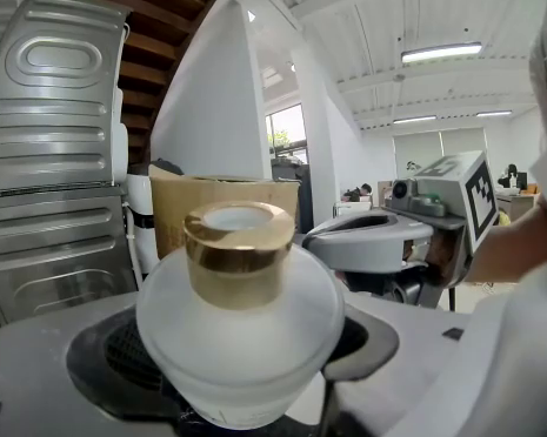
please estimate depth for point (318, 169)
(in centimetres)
175.7 cm
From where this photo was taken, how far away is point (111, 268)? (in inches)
17.5 in
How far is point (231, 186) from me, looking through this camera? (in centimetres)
53.0 cm
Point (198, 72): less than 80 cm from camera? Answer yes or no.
no
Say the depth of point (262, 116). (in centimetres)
107.5 cm
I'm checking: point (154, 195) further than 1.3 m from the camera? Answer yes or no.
no
